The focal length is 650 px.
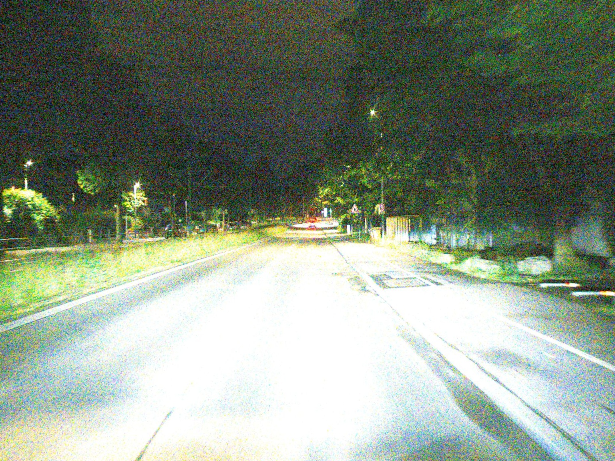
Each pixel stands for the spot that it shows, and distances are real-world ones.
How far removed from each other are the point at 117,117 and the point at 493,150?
3126 cm

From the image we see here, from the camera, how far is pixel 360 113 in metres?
54.8

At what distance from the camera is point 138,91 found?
1974 inches

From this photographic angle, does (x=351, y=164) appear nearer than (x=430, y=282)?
No

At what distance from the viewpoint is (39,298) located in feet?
38.8

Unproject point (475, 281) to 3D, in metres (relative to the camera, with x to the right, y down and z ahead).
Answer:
(4.12, 1.18, 15.82)

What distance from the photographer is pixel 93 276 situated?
594 inches

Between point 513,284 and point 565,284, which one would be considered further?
point 513,284

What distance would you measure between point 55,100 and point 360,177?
84.0 ft

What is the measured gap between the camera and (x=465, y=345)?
25.6 ft

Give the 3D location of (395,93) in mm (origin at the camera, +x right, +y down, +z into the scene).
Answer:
(2442, -3606, 17829)

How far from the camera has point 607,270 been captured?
1719 centimetres

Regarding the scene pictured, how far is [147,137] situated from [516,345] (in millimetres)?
45497

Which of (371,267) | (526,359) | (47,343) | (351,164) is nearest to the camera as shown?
(526,359)

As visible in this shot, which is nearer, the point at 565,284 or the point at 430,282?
the point at 565,284

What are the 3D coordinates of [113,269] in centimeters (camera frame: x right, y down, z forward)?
(-495, 94, 1657)

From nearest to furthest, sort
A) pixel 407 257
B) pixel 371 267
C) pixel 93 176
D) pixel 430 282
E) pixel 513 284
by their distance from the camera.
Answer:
1. pixel 513 284
2. pixel 430 282
3. pixel 371 267
4. pixel 407 257
5. pixel 93 176

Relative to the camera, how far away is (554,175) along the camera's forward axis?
19.6 m

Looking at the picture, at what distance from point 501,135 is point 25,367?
26.2m

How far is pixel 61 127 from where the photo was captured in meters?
31.7

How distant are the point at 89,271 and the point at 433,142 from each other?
16.4m

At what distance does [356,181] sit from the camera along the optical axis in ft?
173

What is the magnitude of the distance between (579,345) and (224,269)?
1533 centimetres
